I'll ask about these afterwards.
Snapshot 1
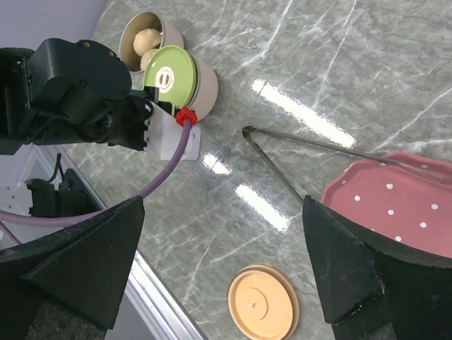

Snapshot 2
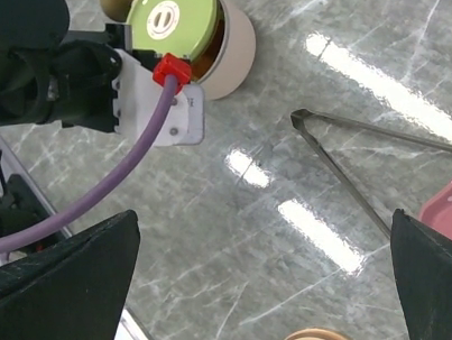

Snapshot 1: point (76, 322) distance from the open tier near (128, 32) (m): 0.57
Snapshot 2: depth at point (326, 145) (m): 0.44
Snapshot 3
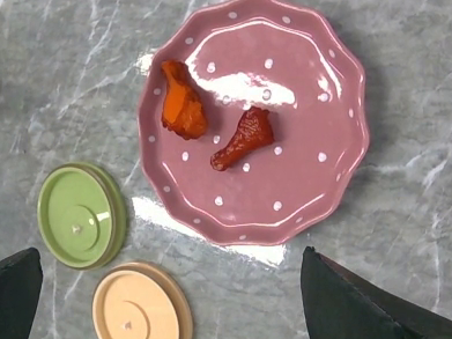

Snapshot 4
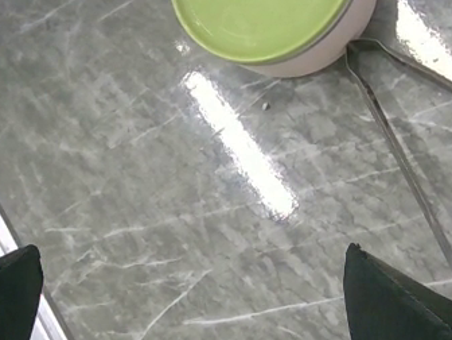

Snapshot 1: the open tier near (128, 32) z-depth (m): 0.53
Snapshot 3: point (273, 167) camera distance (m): 0.37
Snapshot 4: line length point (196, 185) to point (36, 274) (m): 0.26
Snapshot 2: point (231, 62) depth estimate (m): 0.46
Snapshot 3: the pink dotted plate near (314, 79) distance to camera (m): 0.35
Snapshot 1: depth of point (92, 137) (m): 0.30
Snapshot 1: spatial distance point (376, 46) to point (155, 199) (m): 0.45
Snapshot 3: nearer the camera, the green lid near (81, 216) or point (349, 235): point (349, 235)
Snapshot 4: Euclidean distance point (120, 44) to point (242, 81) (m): 0.11
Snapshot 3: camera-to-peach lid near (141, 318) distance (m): 0.43
